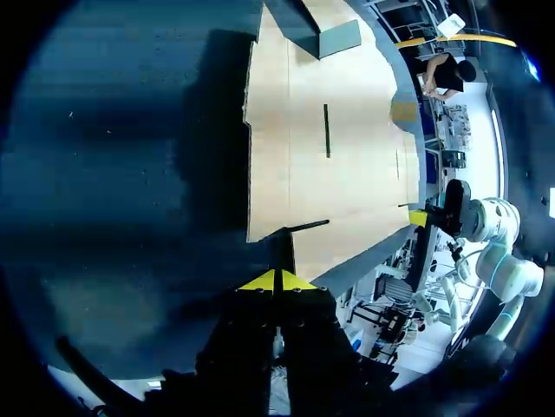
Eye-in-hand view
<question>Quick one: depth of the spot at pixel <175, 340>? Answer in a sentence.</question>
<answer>In camera coordinates, the spot at pixel <175, 340> has a depth of 7.1 cm.</answer>
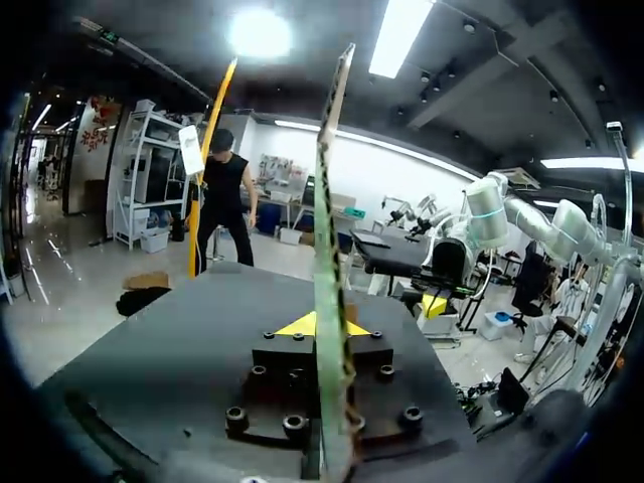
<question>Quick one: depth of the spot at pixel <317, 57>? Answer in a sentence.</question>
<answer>In camera coordinates, the spot at pixel <317, 57> has a depth of 245.5 cm.</answer>
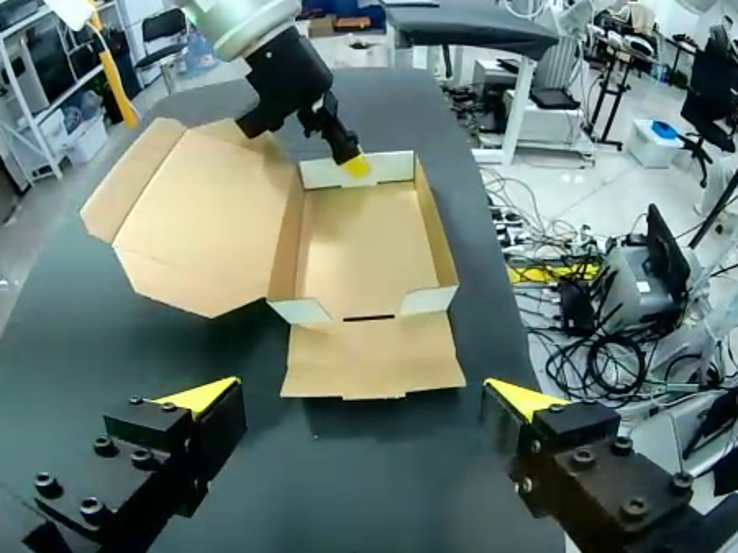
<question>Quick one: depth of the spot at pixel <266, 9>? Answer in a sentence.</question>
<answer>In camera coordinates, the spot at pixel <266, 9> has a depth of 22.4 cm.</answer>
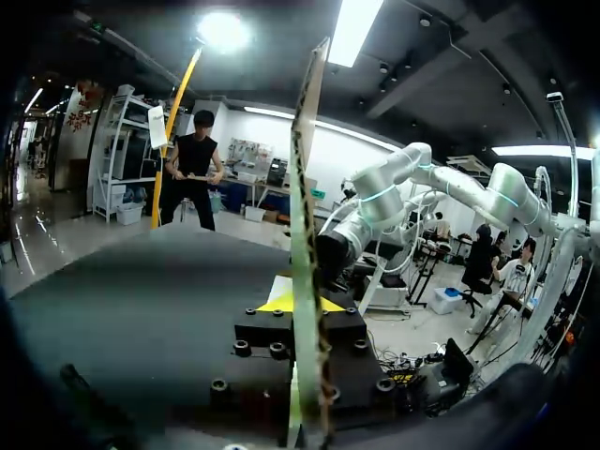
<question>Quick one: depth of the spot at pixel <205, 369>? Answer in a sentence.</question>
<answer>In camera coordinates, the spot at pixel <205, 369> has a depth of 18.7 cm.</answer>
